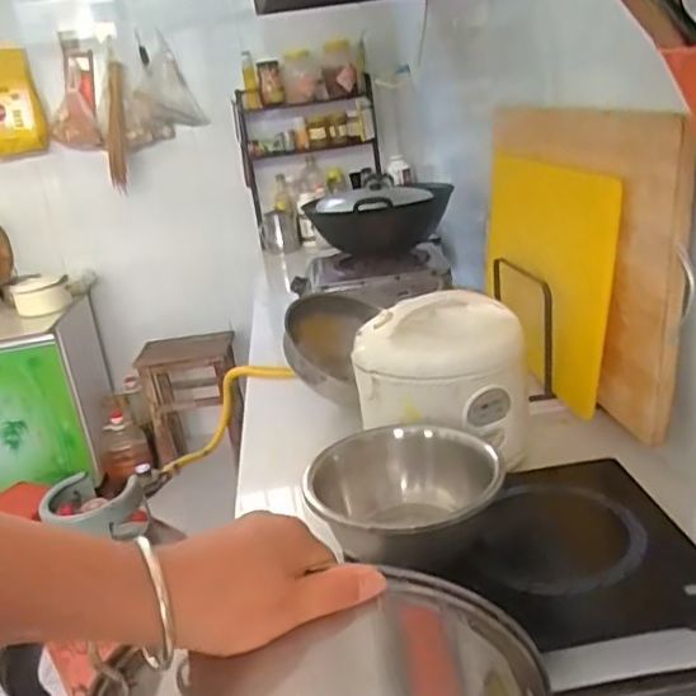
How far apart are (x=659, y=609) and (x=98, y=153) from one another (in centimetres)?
257.7

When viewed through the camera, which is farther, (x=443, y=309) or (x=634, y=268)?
(x=443, y=309)

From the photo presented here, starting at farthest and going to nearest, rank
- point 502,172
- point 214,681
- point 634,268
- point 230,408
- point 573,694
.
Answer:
point 230,408 → point 502,172 → point 634,268 → point 573,694 → point 214,681

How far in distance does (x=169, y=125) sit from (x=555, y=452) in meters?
2.233

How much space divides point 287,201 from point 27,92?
1020mm

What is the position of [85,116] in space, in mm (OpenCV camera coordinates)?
(-953, -842, 2583)

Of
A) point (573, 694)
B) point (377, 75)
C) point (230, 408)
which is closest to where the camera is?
point (573, 694)

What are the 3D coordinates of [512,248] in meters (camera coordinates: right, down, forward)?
(0.324, -0.196, 1.400)

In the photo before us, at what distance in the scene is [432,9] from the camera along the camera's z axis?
6.957ft

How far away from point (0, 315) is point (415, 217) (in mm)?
1663

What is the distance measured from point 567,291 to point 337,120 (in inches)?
64.21

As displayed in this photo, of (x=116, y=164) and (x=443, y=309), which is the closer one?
(x=443, y=309)

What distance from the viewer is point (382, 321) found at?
3.199ft

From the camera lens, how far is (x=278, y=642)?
1.190 ft

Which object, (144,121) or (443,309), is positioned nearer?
(443,309)

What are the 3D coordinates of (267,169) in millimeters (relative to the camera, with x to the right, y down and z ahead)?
(-324, -716, 2855)

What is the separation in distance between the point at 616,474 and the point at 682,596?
237 mm

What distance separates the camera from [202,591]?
1.132 ft

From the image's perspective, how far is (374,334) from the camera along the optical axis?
0.981m

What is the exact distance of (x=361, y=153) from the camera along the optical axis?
2.783 meters

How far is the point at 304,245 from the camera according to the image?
2710 mm

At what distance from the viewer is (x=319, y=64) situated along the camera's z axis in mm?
2772

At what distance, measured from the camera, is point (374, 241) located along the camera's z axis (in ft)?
5.556
